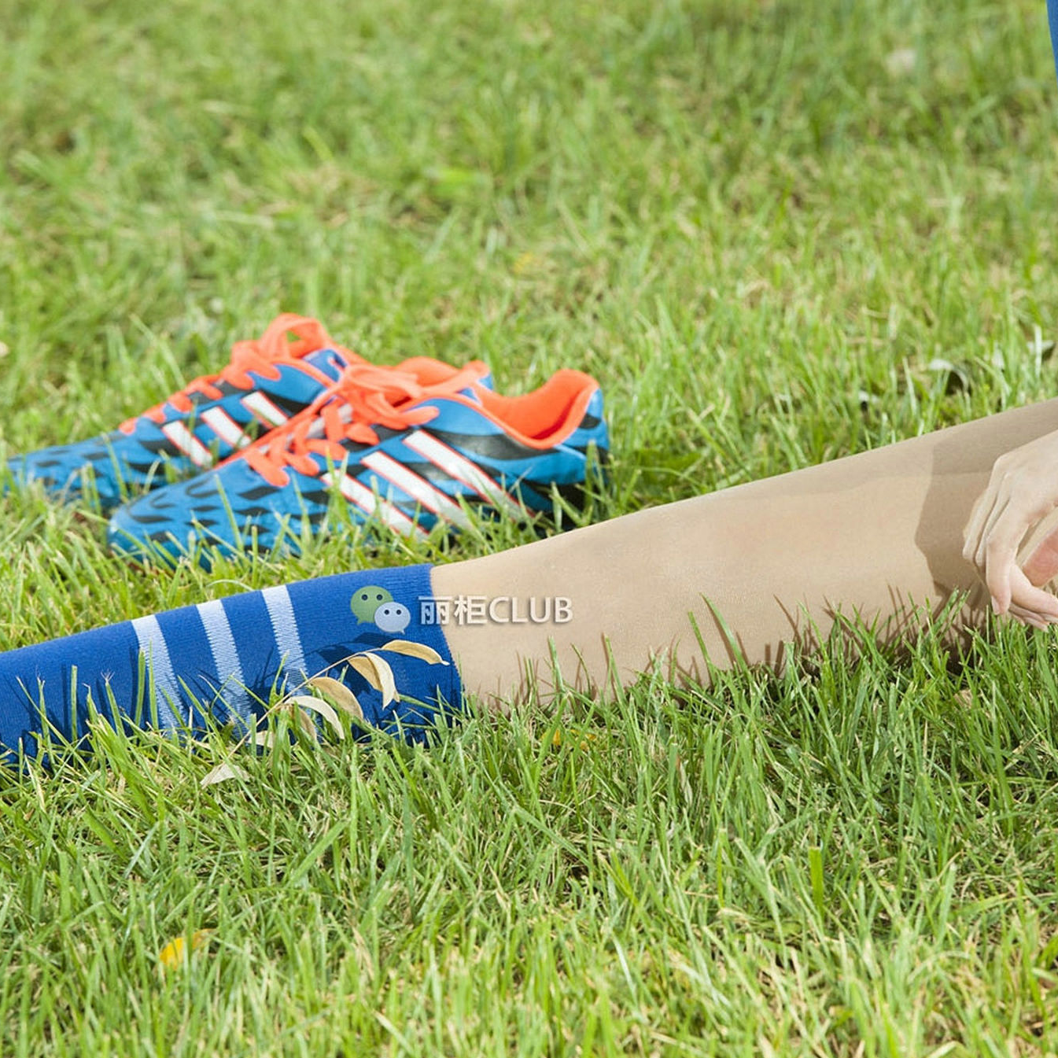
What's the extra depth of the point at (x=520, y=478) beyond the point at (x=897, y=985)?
approx. 0.32 m
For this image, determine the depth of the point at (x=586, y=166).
approx. 1.66 m
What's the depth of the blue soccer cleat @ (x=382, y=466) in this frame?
approx. 1.29 m
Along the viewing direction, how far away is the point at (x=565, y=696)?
approx. 1.13 m
